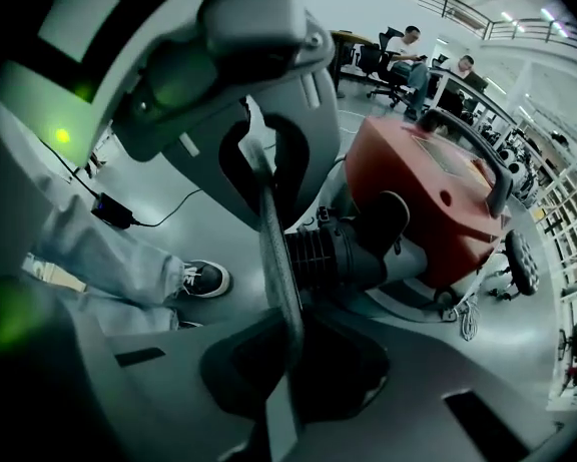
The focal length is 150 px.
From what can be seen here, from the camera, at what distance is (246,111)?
0.230ft

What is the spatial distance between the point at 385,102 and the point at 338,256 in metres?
2.675

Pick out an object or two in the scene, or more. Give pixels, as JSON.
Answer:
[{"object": "red vacuum cleaner", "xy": [435, 190]}]

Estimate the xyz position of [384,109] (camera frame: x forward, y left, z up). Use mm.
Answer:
(1362, -1168, 1524)

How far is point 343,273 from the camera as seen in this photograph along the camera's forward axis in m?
0.093

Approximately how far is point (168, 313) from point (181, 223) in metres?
0.375

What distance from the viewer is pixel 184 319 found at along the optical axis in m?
0.426

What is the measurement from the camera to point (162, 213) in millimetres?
633

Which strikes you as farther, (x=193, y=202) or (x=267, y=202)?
(x=193, y=202)

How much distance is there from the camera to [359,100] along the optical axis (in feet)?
4.761

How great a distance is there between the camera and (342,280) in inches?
3.75

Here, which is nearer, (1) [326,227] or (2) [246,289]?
(1) [326,227]

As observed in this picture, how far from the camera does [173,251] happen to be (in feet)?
1.785

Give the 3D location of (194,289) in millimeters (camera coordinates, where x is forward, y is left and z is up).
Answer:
(424, 297, -182)

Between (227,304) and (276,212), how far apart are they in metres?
0.463

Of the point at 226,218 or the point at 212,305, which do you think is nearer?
the point at 212,305

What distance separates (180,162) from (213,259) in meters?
0.510

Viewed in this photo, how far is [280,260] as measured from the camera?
8.4cm
